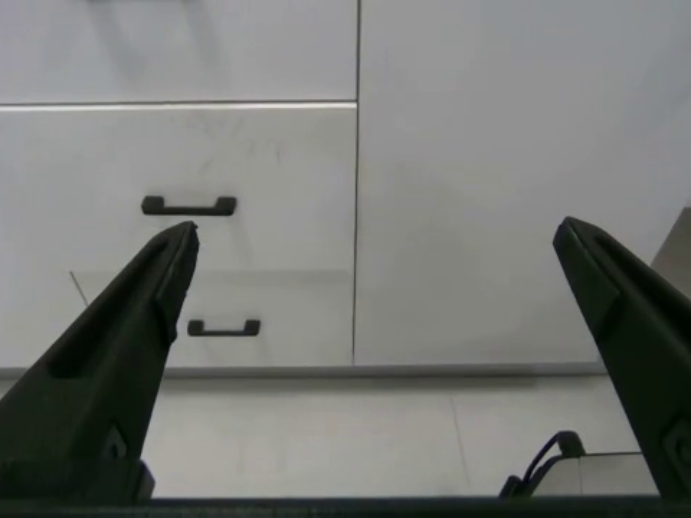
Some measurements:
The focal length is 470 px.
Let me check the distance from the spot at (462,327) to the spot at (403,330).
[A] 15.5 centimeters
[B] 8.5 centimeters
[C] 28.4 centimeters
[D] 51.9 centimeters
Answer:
B
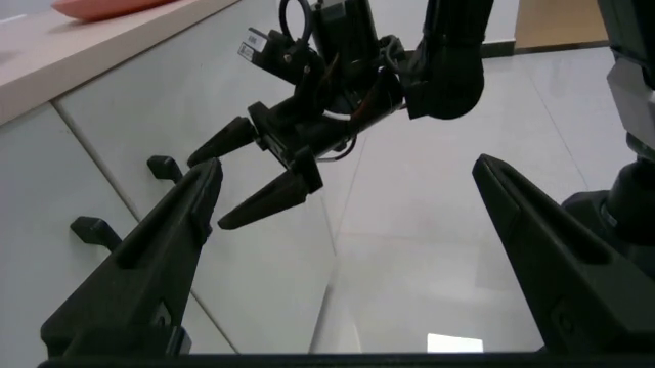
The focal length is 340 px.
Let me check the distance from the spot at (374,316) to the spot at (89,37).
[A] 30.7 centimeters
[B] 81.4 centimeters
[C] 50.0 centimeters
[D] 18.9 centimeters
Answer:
B
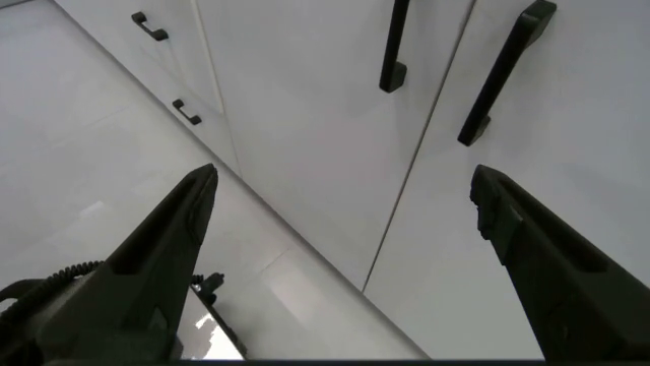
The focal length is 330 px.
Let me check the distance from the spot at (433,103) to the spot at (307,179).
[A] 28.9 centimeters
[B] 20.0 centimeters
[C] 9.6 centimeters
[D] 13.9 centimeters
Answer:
A
